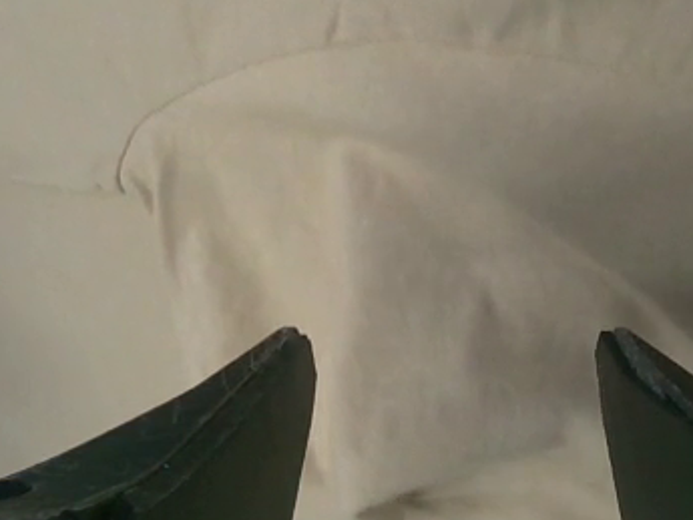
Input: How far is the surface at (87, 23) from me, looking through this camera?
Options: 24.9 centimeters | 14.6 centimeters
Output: 24.9 centimeters
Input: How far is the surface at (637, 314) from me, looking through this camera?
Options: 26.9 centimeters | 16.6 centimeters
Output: 16.6 centimeters
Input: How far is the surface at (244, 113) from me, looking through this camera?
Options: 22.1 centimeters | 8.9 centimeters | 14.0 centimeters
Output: 22.1 centimeters
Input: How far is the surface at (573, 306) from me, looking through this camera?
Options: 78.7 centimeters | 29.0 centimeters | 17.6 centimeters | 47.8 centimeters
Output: 17.6 centimeters
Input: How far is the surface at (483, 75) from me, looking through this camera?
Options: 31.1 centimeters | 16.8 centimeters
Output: 16.8 centimeters
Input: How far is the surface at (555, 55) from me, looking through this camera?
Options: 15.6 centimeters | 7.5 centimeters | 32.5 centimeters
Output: 15.6 centimeters
